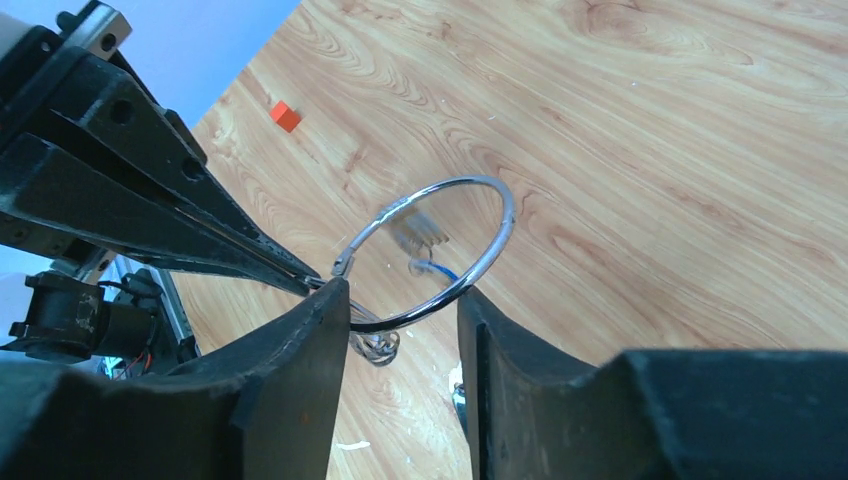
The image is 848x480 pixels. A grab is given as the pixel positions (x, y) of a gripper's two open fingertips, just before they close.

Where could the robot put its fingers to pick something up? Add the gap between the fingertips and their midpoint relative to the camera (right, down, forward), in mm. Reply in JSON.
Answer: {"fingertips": [[432, 176], [441, 210]], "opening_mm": 39, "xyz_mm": [16, -42, 409]}

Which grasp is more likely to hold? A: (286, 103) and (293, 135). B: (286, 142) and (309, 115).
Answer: A

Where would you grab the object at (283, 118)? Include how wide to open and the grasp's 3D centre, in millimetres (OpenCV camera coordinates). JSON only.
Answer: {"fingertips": [[277, 132], [300, 106]], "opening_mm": 45, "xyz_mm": [-170, -154, 556]}

